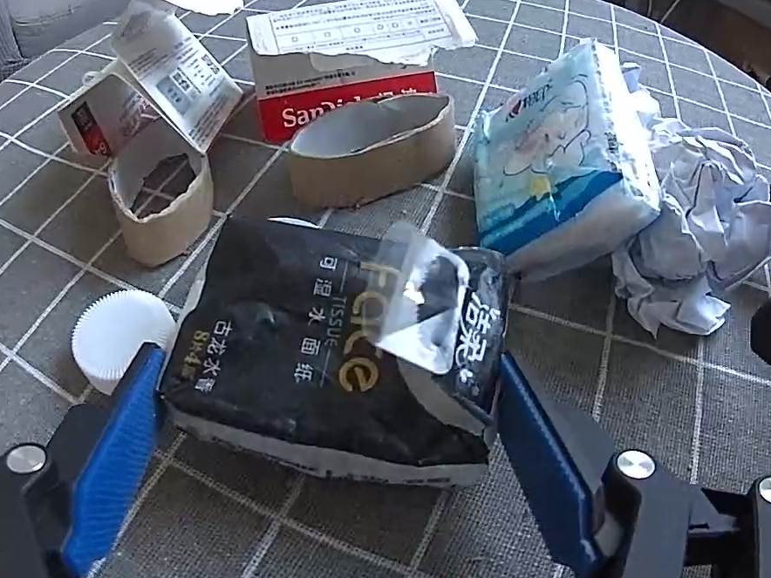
more distant: the torn red-and-white box near (342, 90) or the torn black tissue pack near (333, 351): The torn red-and-white box
the torn black tissue pack near (333, 351) aperture needed: 70 millimeters
measured distance the torn red-and-white box near (342, 90) to the torn black tissue pack near (333, 351): 130 millimeters
